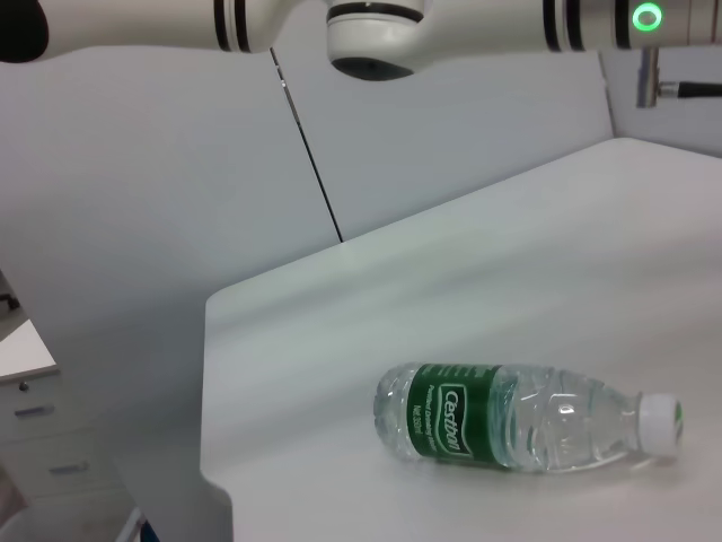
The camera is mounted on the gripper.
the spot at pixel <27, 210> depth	82.0 centimeters.
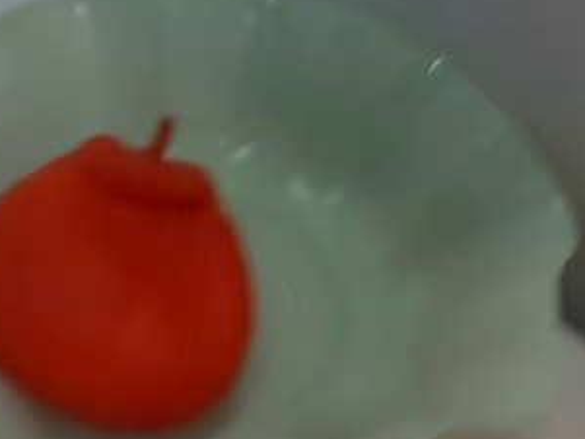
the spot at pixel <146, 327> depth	32.9 centimeters.
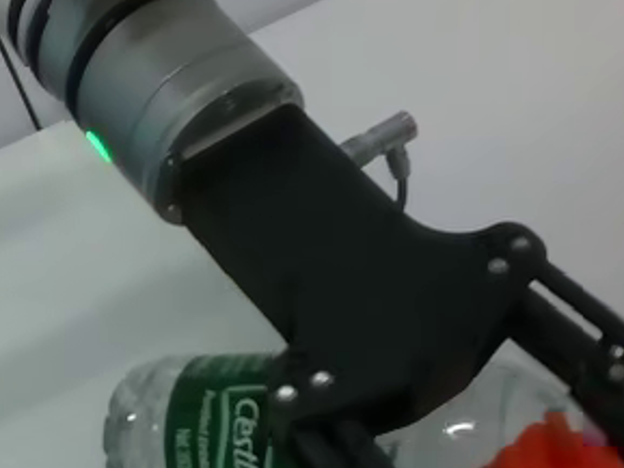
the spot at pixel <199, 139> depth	40.2 centimeters.
